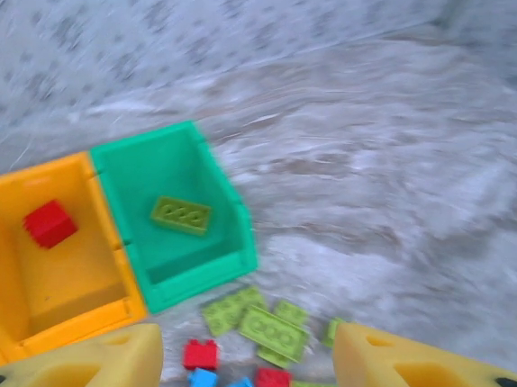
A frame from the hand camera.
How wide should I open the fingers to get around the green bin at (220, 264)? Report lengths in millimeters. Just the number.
120

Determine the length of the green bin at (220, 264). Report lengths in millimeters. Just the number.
184

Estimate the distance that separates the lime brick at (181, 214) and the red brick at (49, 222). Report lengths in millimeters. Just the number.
142

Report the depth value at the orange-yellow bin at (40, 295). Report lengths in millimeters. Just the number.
367

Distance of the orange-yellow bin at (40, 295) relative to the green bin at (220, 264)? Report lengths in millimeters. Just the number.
193

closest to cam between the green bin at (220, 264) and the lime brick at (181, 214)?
green bin

